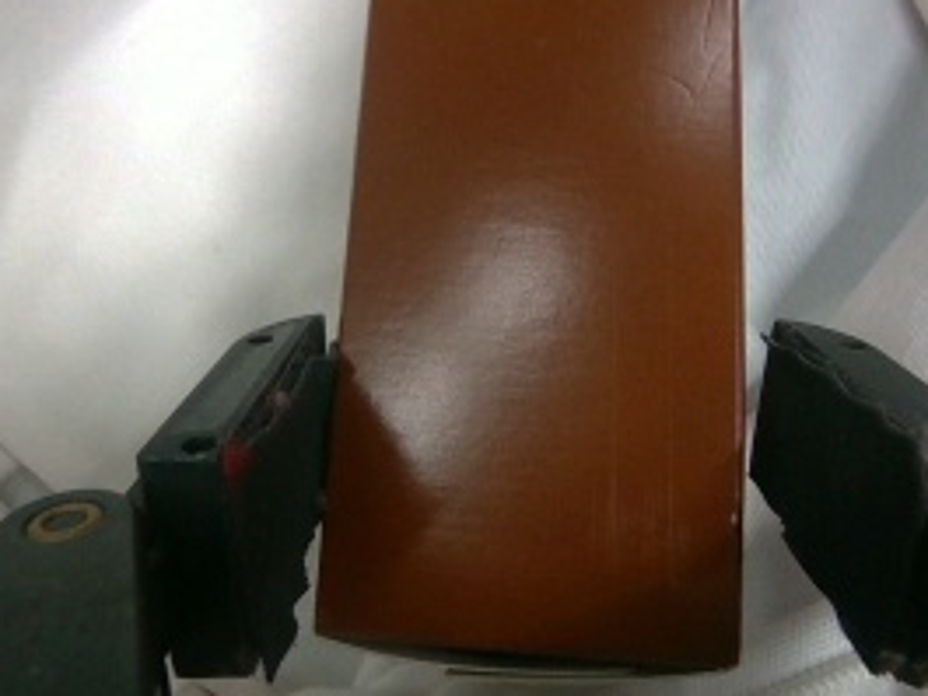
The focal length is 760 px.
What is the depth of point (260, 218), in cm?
16.3
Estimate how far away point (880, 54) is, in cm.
15.7
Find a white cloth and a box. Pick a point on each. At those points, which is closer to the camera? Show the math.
White cloth: at (29, 194), depth ≈ 15.8 cm
Box: at (541, 299), depth ≈ 8.1 cm
Compare the depths: 8.1 < 15.8
Answer: box
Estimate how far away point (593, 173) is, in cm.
8.3
